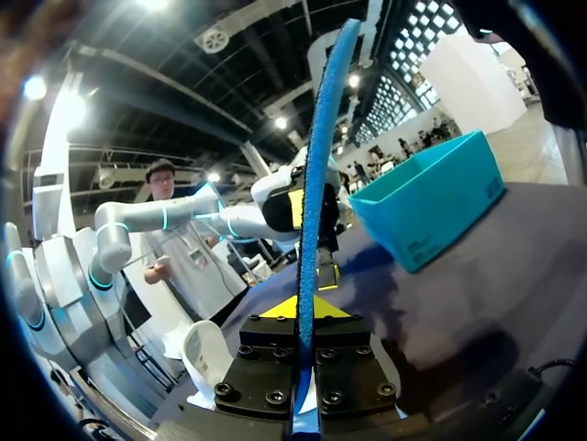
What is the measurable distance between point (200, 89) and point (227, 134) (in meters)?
1.985

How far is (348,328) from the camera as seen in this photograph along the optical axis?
0.247 ft

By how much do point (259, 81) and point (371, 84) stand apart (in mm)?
4708

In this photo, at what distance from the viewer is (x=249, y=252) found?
4869 mm

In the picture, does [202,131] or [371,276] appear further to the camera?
[202,131]

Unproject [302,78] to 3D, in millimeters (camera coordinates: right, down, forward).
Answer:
(-142, -4903, 5079)

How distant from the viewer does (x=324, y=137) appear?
0.065 m

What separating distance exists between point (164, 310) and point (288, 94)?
6853mm

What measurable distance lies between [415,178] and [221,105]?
6178 mm

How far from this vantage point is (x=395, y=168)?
0.590m

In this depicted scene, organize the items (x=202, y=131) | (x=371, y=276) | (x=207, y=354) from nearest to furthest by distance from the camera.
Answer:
1. (x=207, y=354)
2. (x=371, y=276)
3. (x=202, y=131)

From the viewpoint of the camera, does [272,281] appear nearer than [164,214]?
No

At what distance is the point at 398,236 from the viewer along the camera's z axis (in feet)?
0.918

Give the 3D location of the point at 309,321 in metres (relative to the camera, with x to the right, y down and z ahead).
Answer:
(0.001, 0.043, 0.081)

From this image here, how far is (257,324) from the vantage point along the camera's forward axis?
80 millimetres

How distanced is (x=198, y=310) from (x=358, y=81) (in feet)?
27.185

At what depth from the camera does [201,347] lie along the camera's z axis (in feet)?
0.416

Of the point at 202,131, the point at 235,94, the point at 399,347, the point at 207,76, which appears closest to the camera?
the point at 399,347

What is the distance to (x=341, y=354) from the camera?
0.065m

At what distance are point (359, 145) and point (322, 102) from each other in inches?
312.63

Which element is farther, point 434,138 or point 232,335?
point 434,138

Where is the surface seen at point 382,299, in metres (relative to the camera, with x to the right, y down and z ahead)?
(0.125, 0.121, 0.282)

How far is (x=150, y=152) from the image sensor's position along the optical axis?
4.140 meters
